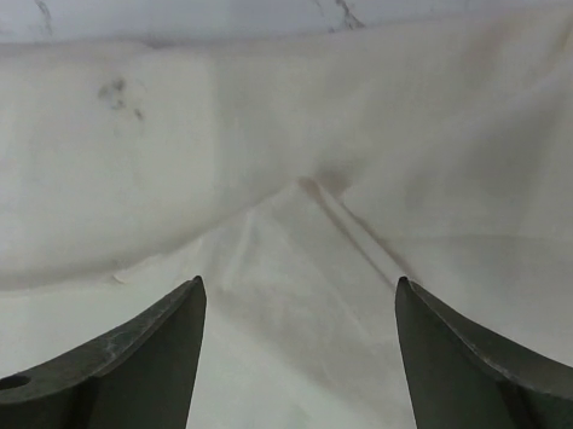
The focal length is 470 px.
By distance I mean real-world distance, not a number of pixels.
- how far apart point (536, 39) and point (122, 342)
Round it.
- 0.16 meters
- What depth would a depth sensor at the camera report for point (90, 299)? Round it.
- 0.25 meters
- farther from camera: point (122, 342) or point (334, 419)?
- point (334, 419)
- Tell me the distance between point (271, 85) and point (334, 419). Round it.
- 0.15 meters
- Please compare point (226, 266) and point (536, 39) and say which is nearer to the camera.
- point (536, 39)
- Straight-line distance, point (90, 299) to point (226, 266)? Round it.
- 0.08 meters
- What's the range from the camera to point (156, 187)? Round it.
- 0.22 meters
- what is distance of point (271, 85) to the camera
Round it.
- 0.20 meters
